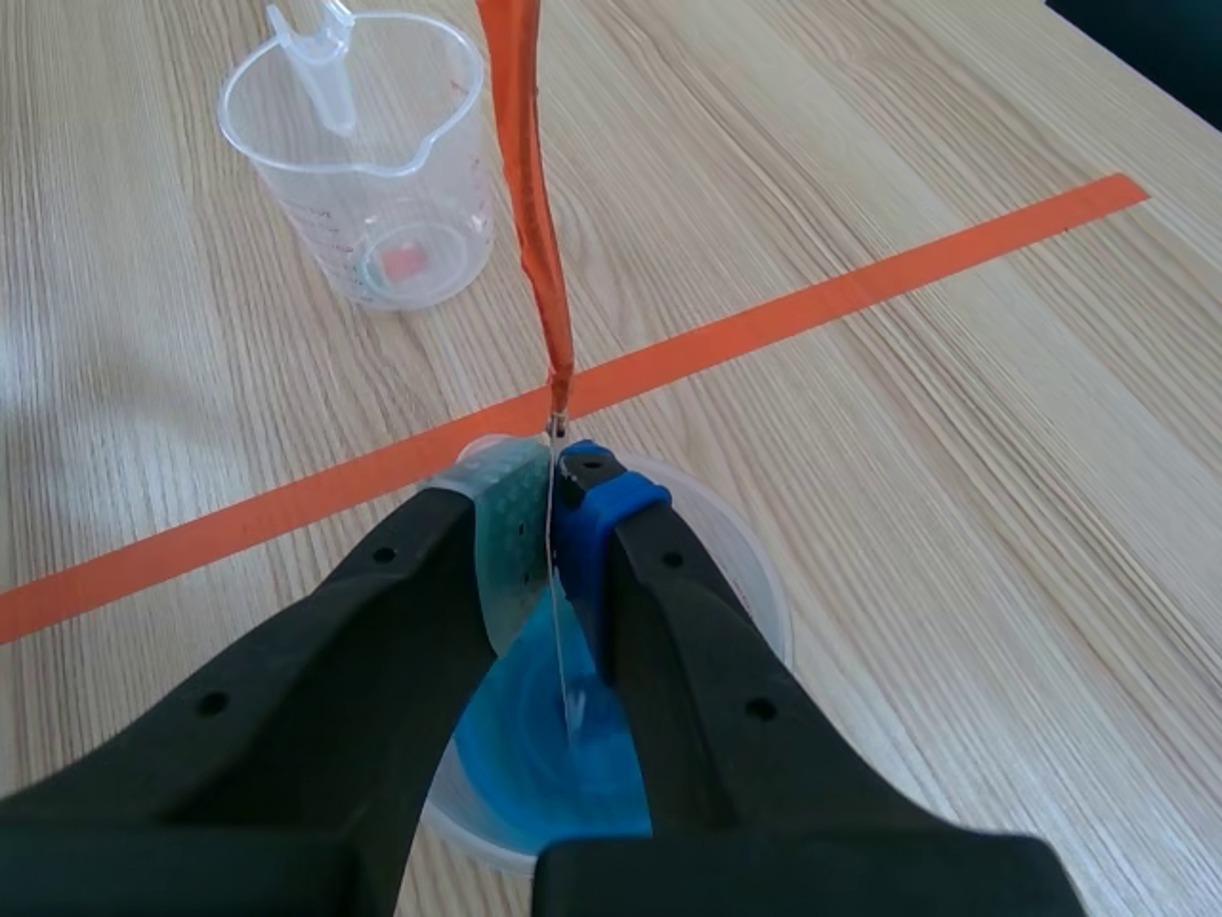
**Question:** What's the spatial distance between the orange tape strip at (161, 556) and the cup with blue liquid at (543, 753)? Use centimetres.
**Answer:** 16.1 cm

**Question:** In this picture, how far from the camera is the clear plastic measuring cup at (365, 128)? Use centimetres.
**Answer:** 31.5 cm

